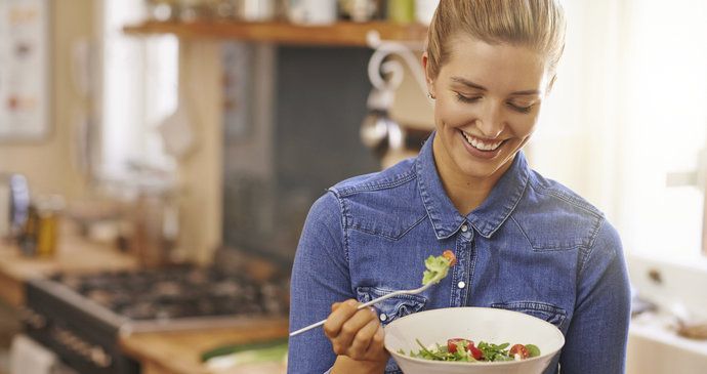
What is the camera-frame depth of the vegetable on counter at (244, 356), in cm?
278.3
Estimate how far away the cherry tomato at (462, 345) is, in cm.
119.8
